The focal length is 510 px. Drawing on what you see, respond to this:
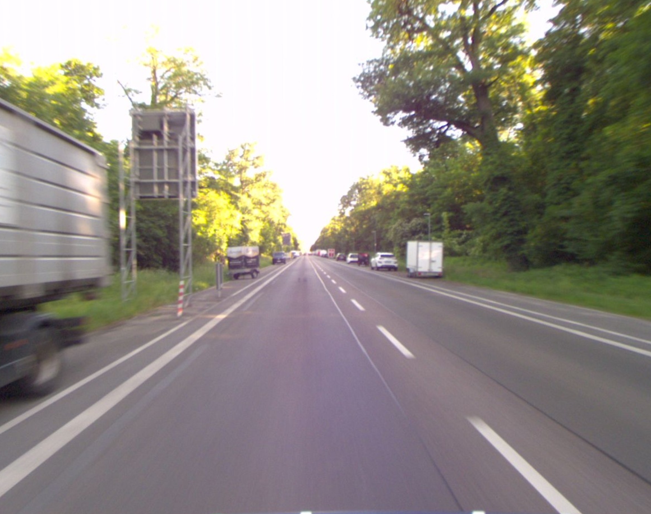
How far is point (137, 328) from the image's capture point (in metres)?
12.0

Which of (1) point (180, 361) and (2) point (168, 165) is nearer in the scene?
(1) point (180, 361)

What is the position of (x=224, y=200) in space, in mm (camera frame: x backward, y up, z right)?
(-50629, 5612, -10231)

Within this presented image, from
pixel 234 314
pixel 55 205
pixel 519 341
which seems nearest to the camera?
pixel 55 205

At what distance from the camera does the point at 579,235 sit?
25.8m

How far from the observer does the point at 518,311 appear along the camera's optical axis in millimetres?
14393

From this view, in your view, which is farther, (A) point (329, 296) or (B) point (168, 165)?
(A) point (329, 296)

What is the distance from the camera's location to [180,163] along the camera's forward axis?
590 inches

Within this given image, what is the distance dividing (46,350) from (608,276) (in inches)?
889

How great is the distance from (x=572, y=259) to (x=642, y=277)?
330 inches

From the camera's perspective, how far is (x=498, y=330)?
421 inches

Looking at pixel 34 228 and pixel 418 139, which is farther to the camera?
pixel 418 139

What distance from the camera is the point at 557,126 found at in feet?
99.8

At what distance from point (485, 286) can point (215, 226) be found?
36.1 metres

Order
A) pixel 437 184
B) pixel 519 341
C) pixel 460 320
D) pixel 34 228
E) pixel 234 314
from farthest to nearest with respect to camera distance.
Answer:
pixel 437 184
pixel 234 314
pixel 460 320
pixel 519 341
pixel 34 228

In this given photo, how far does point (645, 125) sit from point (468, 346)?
16326 millimetres

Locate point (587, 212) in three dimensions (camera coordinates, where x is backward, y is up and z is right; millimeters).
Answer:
(-23053, 1961, 11536)

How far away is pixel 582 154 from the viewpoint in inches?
1173

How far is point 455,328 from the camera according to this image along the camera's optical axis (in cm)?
1110

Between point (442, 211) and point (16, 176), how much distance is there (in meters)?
53.3

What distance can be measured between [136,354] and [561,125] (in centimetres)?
2883

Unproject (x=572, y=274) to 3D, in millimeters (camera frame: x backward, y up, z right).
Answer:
(-25045, -860, 11832)

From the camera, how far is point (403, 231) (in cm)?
6030
